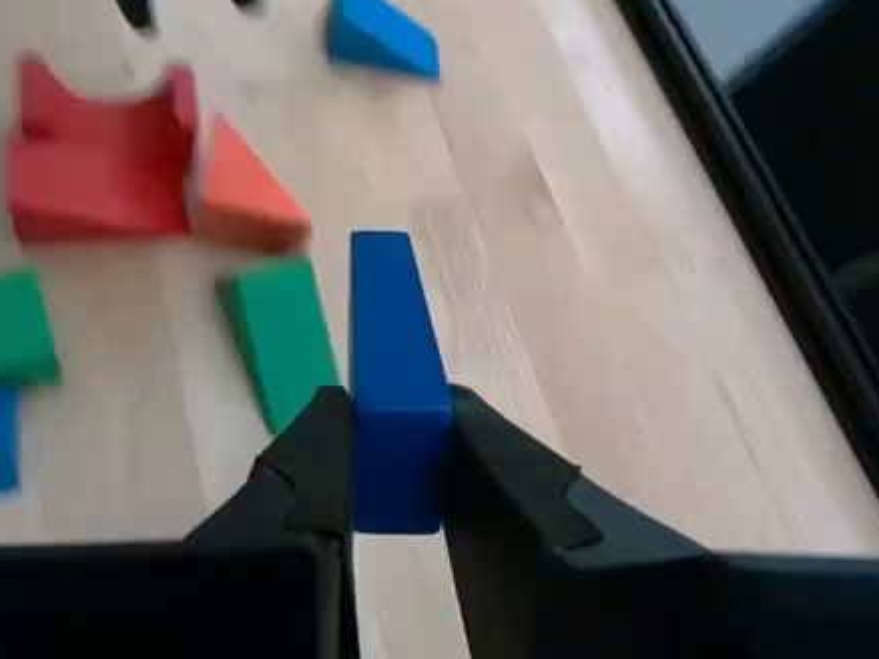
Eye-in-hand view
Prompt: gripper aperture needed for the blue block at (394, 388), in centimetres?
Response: Around 1.4 centimetres

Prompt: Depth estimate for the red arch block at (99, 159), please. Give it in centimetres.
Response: Around 23.3 centimetres

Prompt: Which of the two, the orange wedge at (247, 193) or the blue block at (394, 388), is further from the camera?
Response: The orange wedge

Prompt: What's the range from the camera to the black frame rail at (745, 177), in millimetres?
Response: Around 340 millimetres

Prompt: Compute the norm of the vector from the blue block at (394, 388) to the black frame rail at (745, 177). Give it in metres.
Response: Around 0.327 metres

